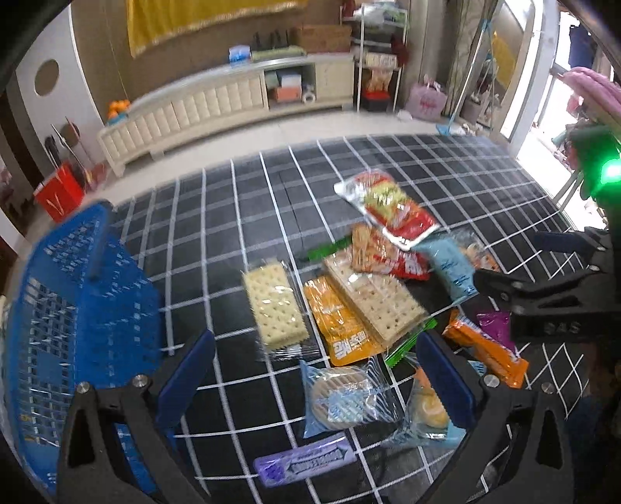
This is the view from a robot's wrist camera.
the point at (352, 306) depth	21.5 cm
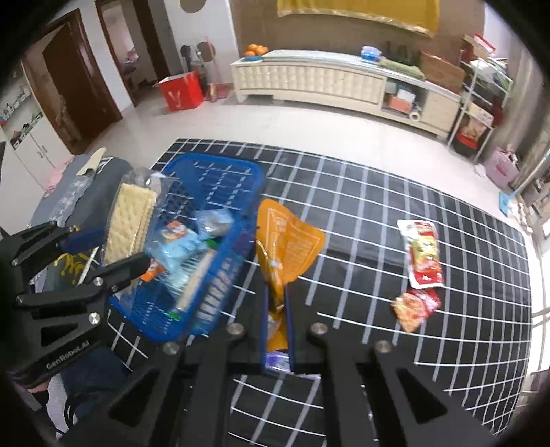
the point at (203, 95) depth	164.6 cm
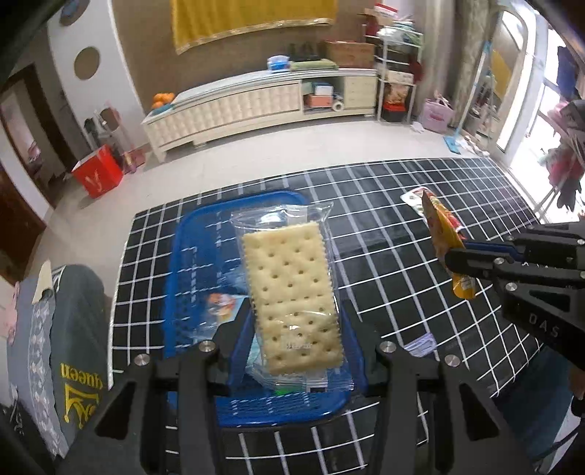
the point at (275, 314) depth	10.6 cm
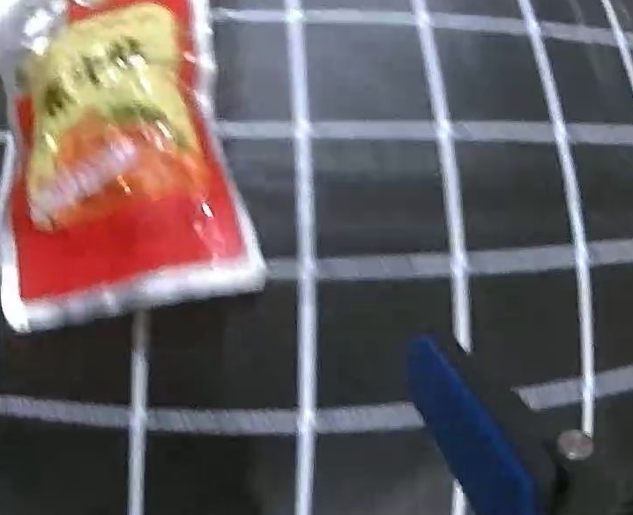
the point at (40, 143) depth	15.0 cm
